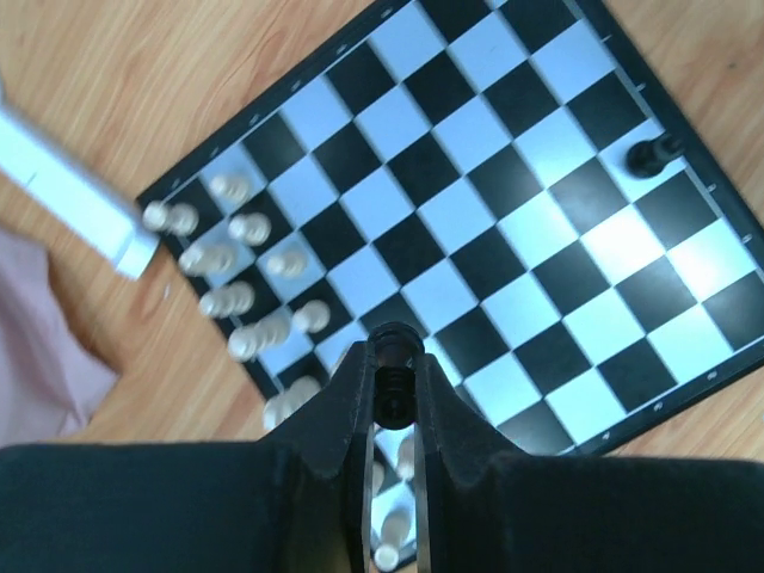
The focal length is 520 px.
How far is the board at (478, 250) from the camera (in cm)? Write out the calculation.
Physical size ≈ 27.9 cm
Edges: (268, 397), (680, 110)
Size in the image = √((680 − 268)² + (397 − 110)²) = 502 px
Depth = focal length × physical size / size in the image = 520 × 27.9 / 502 = 28.9 cm
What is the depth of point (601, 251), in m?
0.274
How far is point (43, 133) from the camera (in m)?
0.345
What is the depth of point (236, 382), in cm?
33.6
